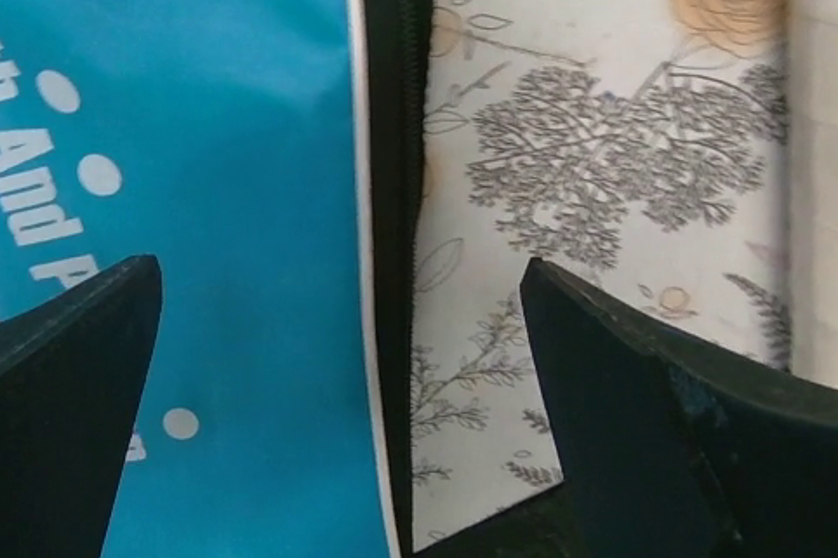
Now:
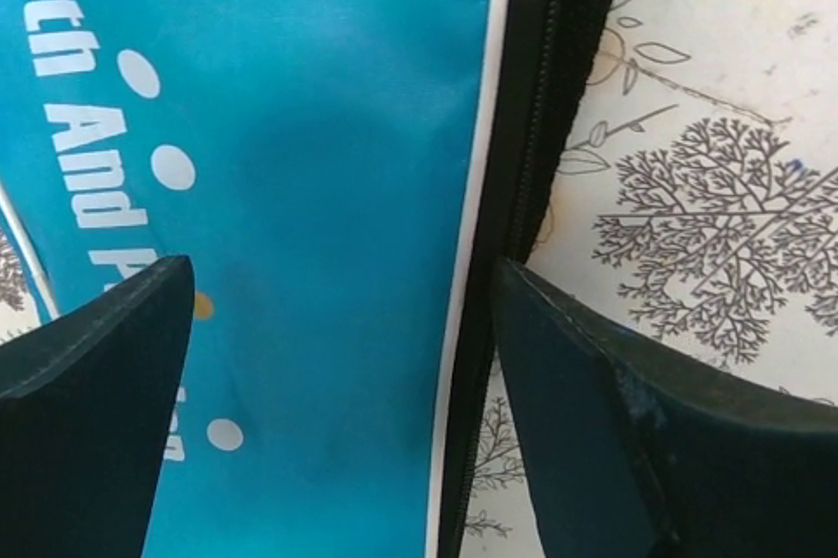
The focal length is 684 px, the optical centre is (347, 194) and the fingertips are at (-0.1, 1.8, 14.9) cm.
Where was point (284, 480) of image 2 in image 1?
[240, 459]
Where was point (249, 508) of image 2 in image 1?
[210, 495]
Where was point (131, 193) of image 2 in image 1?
[64, 205]
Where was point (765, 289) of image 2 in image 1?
[609, 202]
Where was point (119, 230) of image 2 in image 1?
[56, 242]
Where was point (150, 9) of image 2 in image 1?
[60, 32]
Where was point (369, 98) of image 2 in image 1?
[260, 82]
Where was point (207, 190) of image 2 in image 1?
[134, 190]
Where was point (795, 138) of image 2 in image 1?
[602, 74]
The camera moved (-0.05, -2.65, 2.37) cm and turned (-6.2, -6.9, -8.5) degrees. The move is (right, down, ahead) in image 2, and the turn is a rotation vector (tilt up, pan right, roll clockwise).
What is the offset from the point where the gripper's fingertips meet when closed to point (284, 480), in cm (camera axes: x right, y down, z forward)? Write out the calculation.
Same point in image 1: (240, 459)
Lens distortion: small
Without the rotation = (240, 459) rotated by (6.2, 6.9, 8.5) degrees = (294, 362)
Disparity in y = 362 − 480 = -118 px
Pixels from centre = 362 − 194 = 168 px
Depth = (focal length × move down − pixels from centre × move ahead) ÷ disparity = (684 × (-2.65) − 168 × 2.37) ÷ (-118) = (-1812.6 − 398.16) ÷ (-118) = -2210.76 ÷ (-118) = 18.7 cm
Right of the camera = (x − centre x) × depth ÷ focal length = (284 − 347) × 18.7 ÷ 684 = -1.7 cm
Down from the camera = (y − centre y) × depth ÷ focal length = (480 − 194) × 18.7 ÷ 684 = 7.8 cm
Offset = (right, down, depth) − fingertips = (-1.7, 7.8, 18.7) − (-0.1, 1.8, 14.9) = (-1.6, 6.0, 3.8) cm
Would the fingertips close on that exact spot? no
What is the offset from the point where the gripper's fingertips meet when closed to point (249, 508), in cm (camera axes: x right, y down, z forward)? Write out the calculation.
Same point in image 1: (210, 495)
Lens distortion: small
Without the rotation = (210, 495) rotated by (6.2, 6.9, 8.5) degrees = (262, 390)
Disparity in y = 390 − 508 = -118 px
Pixels from centre = 390 − 194 = 196 px
Depth = (focal length × move down − pixels from centre × move ahead) ÷ disparity = (684 × (-2.65) − 196 × 2.37) ÷ (-118) = (-1812.6 − 464.52) ÷ (-118) = -2277.12 ÷ (-118) = 19.3 cm
Right of the camera = (x − centre x) × depth ÷ focal length = (249 − 347) × 19.3 ÷ 684 = -2.8 cm
Down from the camera = (y − centre y) × depth ÷ focal length = (508 − 194) × 19.3 ÷ 684 = 8.9 cm
Offset = (right, down, depth) − fingertips = (-2.8, 8.9, 19.3) − (-0.1, 1.8, 14.9) = (-2.7, 7.1, 4.4) cm
Would the fingertips close on that exact spot? no
